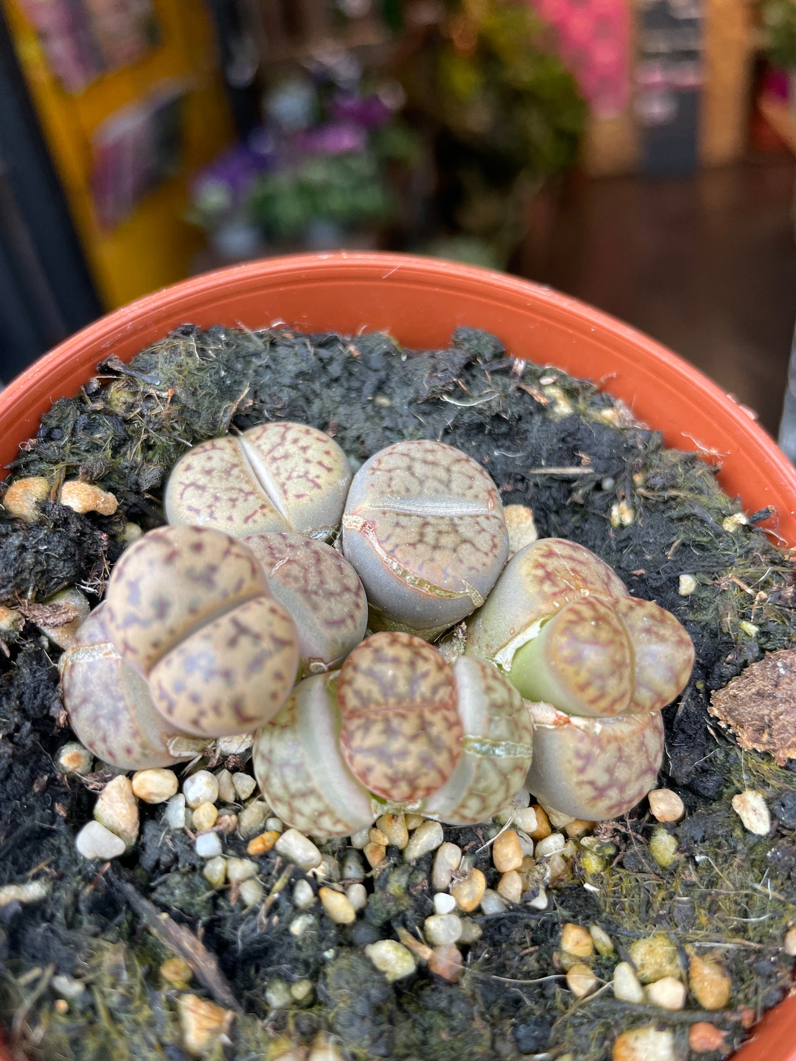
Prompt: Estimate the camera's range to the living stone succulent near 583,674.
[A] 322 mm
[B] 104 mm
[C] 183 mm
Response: B

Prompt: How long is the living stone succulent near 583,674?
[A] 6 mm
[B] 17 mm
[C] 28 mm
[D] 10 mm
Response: C

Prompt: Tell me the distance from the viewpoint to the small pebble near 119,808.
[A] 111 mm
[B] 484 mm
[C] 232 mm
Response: A

